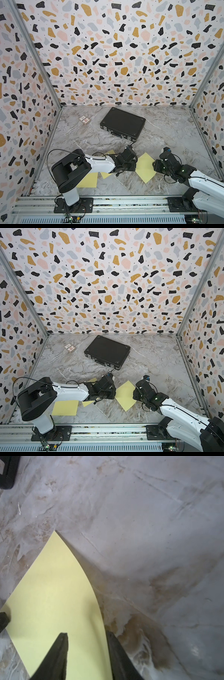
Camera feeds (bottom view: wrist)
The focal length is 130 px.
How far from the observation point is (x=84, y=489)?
0.133m

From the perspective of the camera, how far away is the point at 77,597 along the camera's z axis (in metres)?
0.128

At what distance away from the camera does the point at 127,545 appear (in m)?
0.122

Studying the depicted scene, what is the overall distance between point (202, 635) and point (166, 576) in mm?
46

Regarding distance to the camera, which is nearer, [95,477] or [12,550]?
[95,477]

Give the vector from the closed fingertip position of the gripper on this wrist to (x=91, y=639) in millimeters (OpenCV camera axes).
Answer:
(-2, 15, 28)

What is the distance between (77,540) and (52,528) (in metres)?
0.039

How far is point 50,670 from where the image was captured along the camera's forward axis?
5.7 centimetres

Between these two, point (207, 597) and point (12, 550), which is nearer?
point (207, 597)

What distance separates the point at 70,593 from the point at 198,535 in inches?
4.78

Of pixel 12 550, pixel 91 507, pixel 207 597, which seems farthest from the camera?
pixel 12 550

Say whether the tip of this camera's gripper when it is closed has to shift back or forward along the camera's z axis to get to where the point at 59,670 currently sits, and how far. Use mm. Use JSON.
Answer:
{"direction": "back", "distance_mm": 22}

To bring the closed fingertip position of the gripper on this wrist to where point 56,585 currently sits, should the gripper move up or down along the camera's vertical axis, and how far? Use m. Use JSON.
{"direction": "up", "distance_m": 0.031}

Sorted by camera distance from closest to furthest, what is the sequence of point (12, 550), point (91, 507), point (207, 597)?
point (207, 597), point (91, 507), point (12, 550)

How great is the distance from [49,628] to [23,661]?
0.062 m

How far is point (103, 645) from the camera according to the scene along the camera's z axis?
0.119 m

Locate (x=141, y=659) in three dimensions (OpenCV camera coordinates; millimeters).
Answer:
(24, 74, 116)

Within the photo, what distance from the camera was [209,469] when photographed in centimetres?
11.3

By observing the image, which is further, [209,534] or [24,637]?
[24,637]

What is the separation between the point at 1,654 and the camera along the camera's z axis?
0.492 ft

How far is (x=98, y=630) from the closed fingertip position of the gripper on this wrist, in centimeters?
2.9

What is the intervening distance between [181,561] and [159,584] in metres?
0.023

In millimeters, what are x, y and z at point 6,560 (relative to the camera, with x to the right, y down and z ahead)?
(-151, -10, 154)

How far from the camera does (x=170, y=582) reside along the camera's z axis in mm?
115

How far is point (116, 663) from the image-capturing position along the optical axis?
7.2 centimetres

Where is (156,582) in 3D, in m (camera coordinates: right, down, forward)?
(0.036, 0.011, 0.117)
